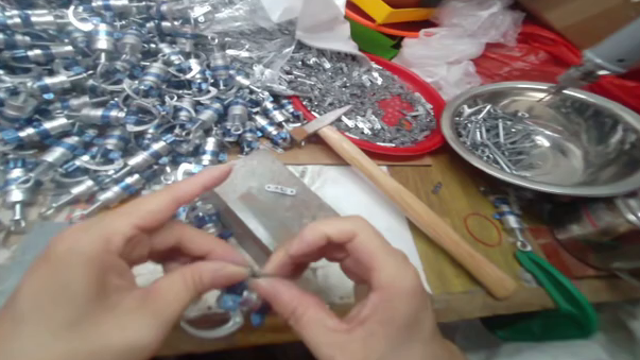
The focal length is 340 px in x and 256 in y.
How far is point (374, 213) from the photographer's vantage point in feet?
1.19

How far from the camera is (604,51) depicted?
0.831 ft

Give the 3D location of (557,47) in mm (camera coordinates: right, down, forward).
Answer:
(347, -253, 459)

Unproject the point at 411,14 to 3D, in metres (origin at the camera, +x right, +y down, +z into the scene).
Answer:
(0.142, -0.328, 0.448)

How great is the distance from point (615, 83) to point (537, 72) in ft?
0.34

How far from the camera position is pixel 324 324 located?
0.627 ft

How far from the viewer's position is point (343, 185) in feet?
1.19

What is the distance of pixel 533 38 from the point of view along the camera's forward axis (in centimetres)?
45.9

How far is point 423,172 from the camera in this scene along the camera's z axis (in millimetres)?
418

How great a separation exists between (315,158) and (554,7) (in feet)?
1.43

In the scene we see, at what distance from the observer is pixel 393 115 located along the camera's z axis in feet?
1.45

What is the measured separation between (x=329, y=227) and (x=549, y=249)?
1.033 feet

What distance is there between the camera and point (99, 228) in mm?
146

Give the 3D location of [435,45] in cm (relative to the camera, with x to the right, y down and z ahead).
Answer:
(16.8, -25.1, 44.2)

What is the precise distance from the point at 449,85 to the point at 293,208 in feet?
1.17

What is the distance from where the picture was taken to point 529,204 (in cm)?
43.4
